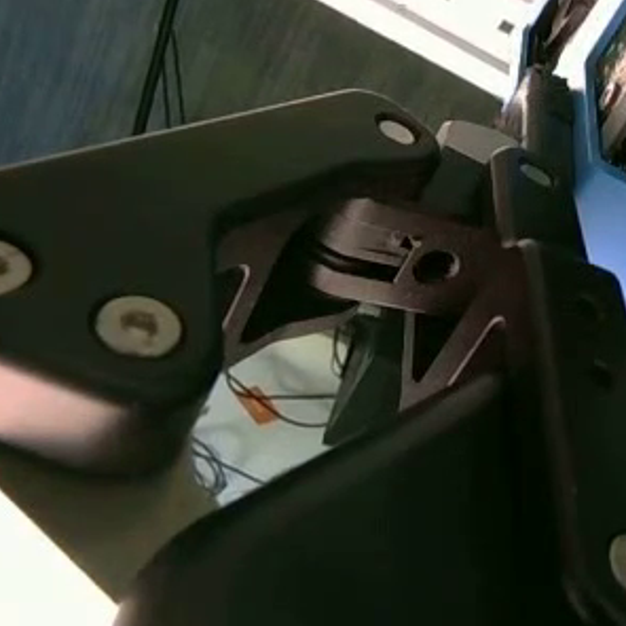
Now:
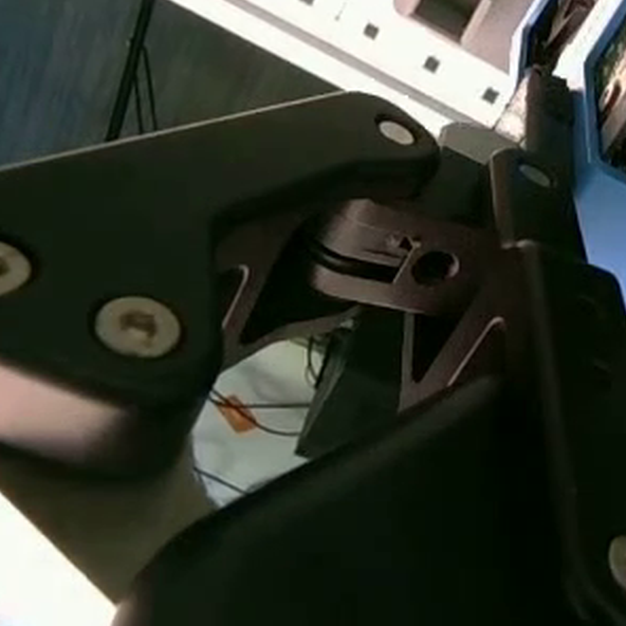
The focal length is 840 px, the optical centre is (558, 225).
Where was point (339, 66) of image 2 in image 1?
[411, 28]
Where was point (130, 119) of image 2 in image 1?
[157, 102]
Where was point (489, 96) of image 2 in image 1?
hidden
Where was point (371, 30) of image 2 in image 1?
out of view
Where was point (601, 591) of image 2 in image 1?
on the gripper
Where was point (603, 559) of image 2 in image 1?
on the gripper
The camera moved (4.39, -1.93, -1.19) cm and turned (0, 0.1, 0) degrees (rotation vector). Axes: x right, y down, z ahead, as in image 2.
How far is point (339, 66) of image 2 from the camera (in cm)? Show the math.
In image 1: (411, 28)
Lens distortion: small
Without the rotation = (411, 28) rotated by (0, -0.1, 0) degrees = (409, 28)
Shift in x = 409 - 339 = 70 px
Pixels from centre = 409 - 558 = -149 px
Depth = (focal length * move right - pixels from centre * move ahead) / shift = (840 * 4.39 - (-149) * (-1.19)) / 70 = (3687.6 - 177.31) / 70 = 3510.29 / 70 = 50.1 cm
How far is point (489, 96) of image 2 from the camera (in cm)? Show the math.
In image 1: hidden, so can't triangulate
Estimated depth ≈ 51.2 cm
